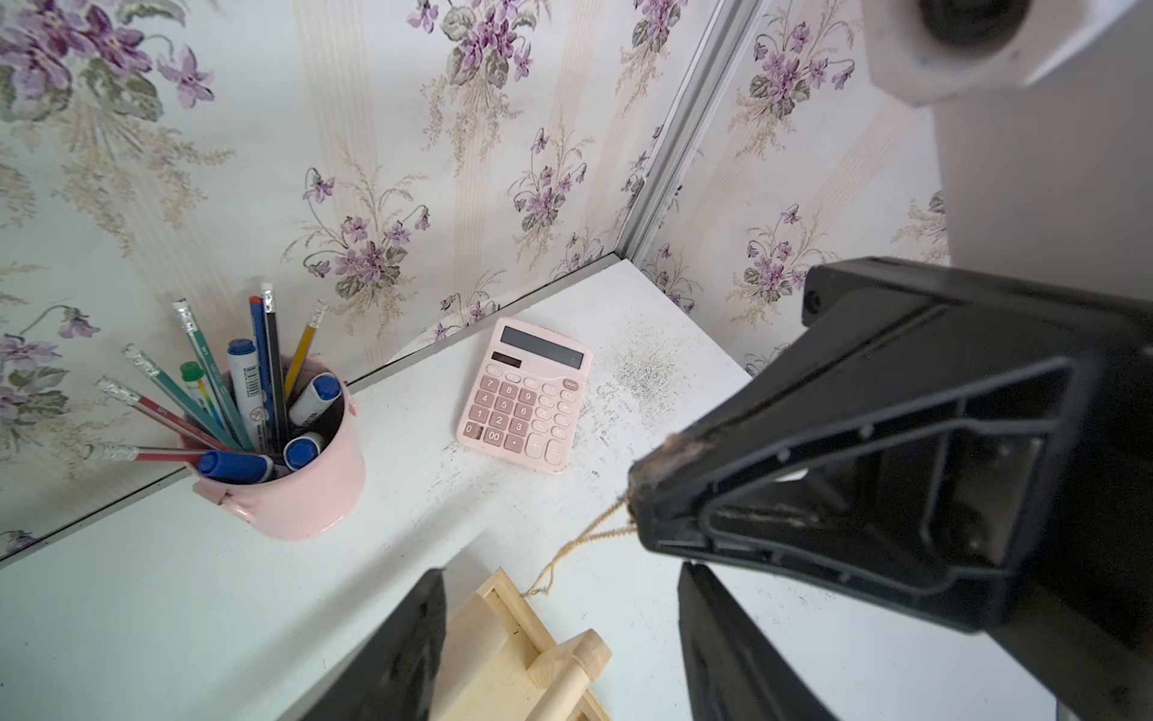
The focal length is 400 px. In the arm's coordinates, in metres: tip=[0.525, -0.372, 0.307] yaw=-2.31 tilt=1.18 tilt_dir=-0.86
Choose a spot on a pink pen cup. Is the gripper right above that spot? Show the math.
Pink pen cup: pixel (293, 506)
Going straight down, the gripper lands at: (465, 675)
Error right in the picture: about -0.136 m
Error up in the picture: about 0.083 m
Picture right, in the arm's axes = (cos(yaw), sin(yaw)) = (cos(-2.31), sin(-2.31)) = (-0.674, -0.739)
Picture up, in the arm's axes = (-sin(yaw), cos(yaw)) = (0.739, -0.674)
Move = error right * picture right + error up * picture up = -0.136 * (-0.674, -0.739) + 0.083 * (0.739, -0.674) = (0.153, 0.045) m
New position = tip + move = (0.525, -0.372) + (0.153, 0.045) = (0.678, -0.327) m
Distance to move = sqrt(0.153^2 + 0.045^2) = 0.159 m
Lined up (within 0.02 m)? 0.159 >= 0.02, so no
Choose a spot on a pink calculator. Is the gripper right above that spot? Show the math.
Pink calculator: pixel (526, 392)
Going straight down, the gripper lands at: (465, 675)
Error right in the picture: about 0.026 m
Error up in the picture: about 0.233 m
Picture right, in the arm's axes = (cos(yaw), sin(yaw)) = (cos(-2.31), sin(-2.31)) = (-0.674, -0.739)
Picture up, in the arm's axes = (-sin(yaw), cos(yaw)) = (0.739, -0.674)
Move = error right * picture right + error up * picture up = 0.026 * (-0.674, -0.739) + 0.233 * (0.739, -0.674) = (0.155, -0.176) m
New position = tip + move = (0.525, -0.372) + (0.155, -0.176) = (0.680, -0.548) m
Distance to move = sqrt(0.155^2 + (-0.176)^2) = 0.235 m
Lined up (within 0.02 m)? 0.235 >= 0.02, so no
